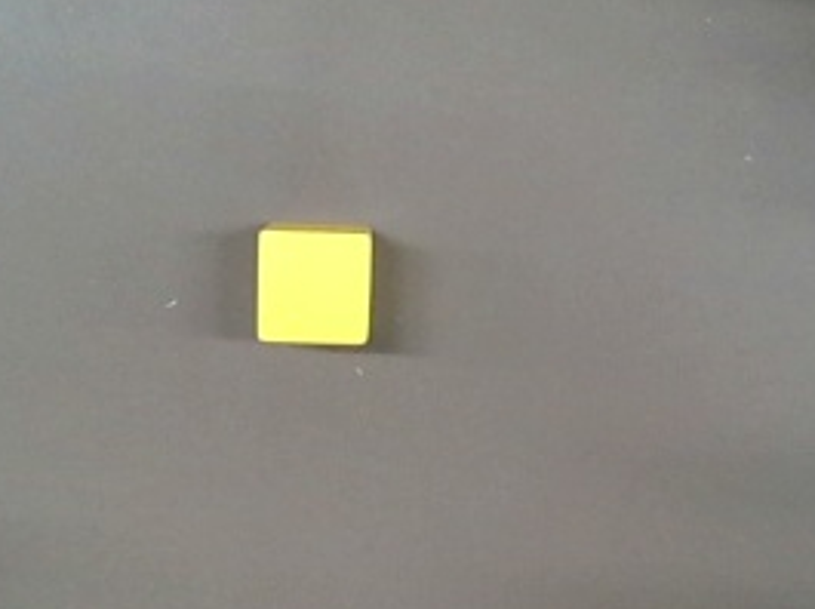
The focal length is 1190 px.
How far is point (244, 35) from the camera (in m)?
0.555
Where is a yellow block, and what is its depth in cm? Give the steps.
Position in the image: (315, 290)
Edges: (256, 287), (379, 287)
Span in the image = 379 − 256 = 123 px
Physical span ≈ 5.4 cm
Distance from the camera = focal length × physical span / span in the image = 1190 × 5.4 / 123 = 52.2 cm
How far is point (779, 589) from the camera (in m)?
0.604
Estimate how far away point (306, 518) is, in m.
0.598
